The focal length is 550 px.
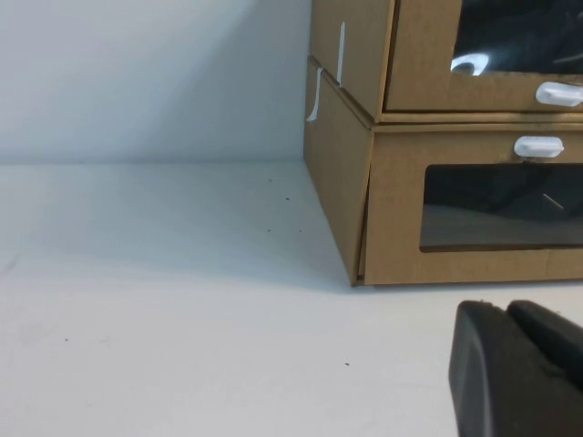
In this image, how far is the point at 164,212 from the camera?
0.604 metres

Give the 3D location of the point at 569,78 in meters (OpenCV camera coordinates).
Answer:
(0.208, -0.108, 0.413)

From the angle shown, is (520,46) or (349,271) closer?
(520,46)

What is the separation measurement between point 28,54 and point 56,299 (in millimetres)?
368

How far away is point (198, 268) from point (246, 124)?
0.958 feet

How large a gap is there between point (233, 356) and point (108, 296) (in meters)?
0.132

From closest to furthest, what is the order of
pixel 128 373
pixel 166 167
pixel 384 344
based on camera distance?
pixel 128 373 → pixel 384 344 → pixel 166 167

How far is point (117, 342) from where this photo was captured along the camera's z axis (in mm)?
404

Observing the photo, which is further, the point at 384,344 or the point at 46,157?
the point at 46,157

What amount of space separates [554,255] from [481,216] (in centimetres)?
7.4

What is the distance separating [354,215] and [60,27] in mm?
443

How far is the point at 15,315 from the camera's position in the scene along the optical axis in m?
0.432

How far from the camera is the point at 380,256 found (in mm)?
457

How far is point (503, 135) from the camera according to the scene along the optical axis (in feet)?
1.400

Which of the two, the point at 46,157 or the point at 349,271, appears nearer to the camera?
the point at 349,271

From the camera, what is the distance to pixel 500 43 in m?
0.397

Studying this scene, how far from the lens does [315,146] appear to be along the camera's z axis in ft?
2.159

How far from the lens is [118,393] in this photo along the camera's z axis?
0.358m

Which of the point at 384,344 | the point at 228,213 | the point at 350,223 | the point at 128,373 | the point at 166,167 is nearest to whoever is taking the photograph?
the point at 128,373

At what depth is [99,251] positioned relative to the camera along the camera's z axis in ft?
1.723

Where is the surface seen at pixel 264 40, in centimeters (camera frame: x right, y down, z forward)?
(-2.9, -22.8, 69.0)

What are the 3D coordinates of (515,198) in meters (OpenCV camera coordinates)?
(0.186, -0.020, 0.456)

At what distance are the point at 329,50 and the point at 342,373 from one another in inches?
13.59
